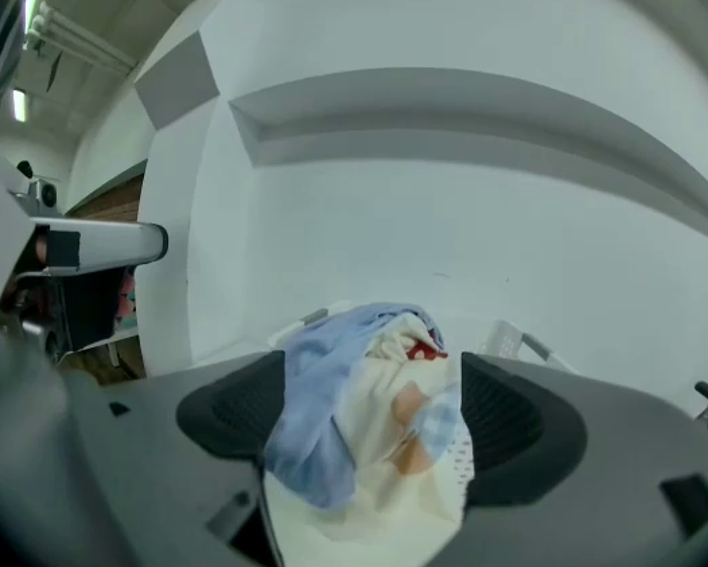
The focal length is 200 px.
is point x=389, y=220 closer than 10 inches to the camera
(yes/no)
No.

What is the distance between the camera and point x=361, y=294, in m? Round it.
Approx. 0.51 meters.

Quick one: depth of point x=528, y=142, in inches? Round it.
Approx. 13 inches.

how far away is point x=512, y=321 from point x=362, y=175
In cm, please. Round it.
Approx. 53 centimeters.

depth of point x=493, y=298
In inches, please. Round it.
Approx. 17 inches.

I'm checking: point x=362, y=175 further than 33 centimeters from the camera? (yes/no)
Yes.

